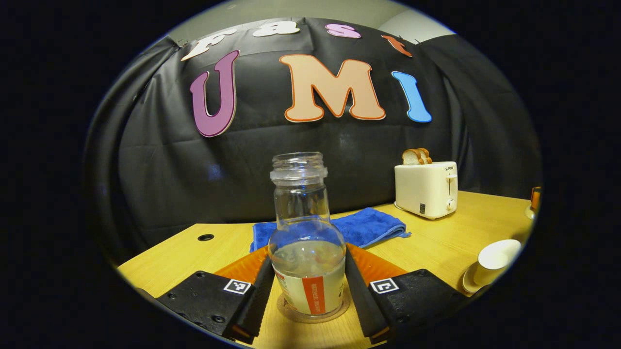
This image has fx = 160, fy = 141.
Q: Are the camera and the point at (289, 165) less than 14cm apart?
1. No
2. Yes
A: 2
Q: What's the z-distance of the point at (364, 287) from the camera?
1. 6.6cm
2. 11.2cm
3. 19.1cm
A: 1
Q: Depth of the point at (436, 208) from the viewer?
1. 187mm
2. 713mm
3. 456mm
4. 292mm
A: 4
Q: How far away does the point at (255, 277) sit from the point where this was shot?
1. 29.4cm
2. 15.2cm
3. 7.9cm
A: 3
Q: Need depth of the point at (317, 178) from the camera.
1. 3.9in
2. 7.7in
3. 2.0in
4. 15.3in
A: 1
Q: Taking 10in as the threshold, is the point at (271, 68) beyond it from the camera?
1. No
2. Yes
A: 2
